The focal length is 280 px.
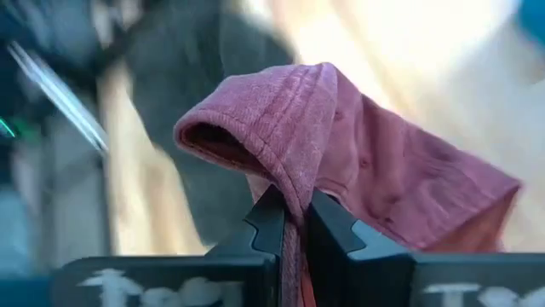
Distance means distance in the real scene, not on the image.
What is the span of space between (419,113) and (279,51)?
16.2 cm

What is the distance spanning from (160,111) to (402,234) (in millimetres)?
332

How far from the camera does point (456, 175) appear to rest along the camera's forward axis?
0.575ft

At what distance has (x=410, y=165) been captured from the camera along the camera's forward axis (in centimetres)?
17.9

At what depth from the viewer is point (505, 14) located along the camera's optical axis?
0.735 ft

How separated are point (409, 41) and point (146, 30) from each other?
14.80 inches

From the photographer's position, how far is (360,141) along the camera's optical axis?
17.5 centimetres

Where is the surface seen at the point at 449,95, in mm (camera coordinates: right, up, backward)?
(148, 49, -228)

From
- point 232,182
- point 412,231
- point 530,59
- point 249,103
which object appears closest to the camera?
point 249,103

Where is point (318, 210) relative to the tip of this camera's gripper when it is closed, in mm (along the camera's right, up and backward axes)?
(3, 2, 28)

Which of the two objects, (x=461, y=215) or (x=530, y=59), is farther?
(x=530, y=59)

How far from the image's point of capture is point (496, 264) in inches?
1.39

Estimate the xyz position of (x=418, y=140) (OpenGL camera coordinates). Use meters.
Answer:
(0.097, 0.009, -0.182)

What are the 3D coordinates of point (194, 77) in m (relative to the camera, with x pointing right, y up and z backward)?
(-0.102, 0.102, -0.365)

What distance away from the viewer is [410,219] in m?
0.170

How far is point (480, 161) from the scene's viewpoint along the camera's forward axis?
0.584ft

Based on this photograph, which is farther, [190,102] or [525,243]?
[190,102]

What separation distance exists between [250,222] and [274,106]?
0.141 ft

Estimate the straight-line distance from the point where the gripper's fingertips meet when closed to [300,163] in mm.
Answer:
24

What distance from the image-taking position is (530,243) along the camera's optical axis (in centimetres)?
18.5

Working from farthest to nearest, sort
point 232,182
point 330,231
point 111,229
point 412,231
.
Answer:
1. point 111,229
2. point 232,182
3. point 412,231
4. point 330,231

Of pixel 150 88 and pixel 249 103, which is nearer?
pixel 249 103

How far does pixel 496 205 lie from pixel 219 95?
0.185 meters

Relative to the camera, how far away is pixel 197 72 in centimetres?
36.4

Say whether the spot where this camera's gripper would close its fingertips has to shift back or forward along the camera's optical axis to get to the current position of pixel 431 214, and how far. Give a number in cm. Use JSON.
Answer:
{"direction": "forward", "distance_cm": 6.1}

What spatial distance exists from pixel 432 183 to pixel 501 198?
0.140 ft

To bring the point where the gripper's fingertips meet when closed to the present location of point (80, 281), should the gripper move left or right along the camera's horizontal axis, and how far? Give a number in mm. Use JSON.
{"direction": "left", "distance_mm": 35}
